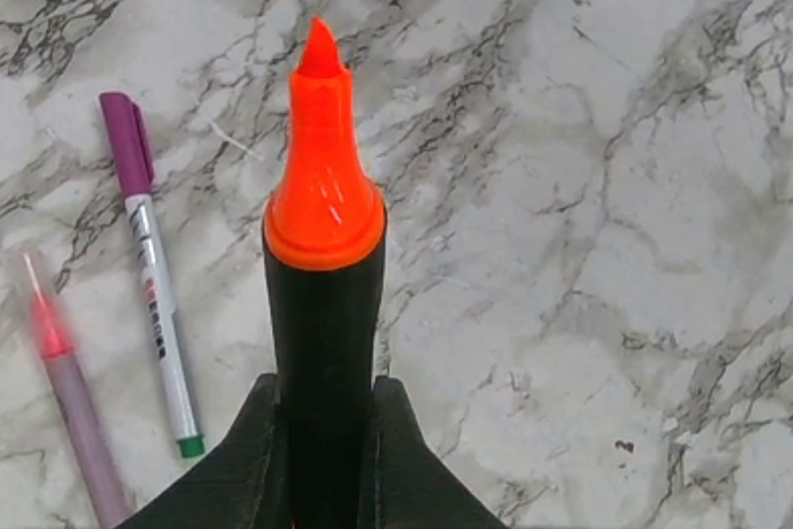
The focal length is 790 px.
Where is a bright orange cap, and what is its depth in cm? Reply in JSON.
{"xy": [323, 215], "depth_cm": 10.0}
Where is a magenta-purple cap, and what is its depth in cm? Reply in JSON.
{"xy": [132, 154], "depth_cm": 30.1}
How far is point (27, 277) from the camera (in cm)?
29.1
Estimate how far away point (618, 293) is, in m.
0.36
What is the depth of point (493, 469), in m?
0.33
